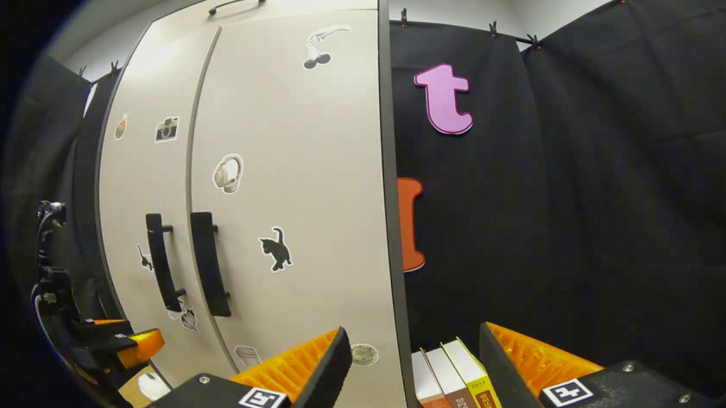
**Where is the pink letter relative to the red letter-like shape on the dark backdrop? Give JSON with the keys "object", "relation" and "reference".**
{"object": "pink letter", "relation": "above", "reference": "red letter-like shape"}

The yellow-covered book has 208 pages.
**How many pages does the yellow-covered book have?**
The yellow-covered book has 208 pages.

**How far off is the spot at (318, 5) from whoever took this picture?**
352 mm.

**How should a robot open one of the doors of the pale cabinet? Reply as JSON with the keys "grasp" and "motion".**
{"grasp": "close the gripper around the upright bar handle", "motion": "pull gently outward, letting the door swing on its hinge"}

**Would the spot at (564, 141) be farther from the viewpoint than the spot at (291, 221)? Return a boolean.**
True

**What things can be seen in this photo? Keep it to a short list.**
Cabinet, black handles, stickers, letters, books, dark curtains, orange gripper fingers.

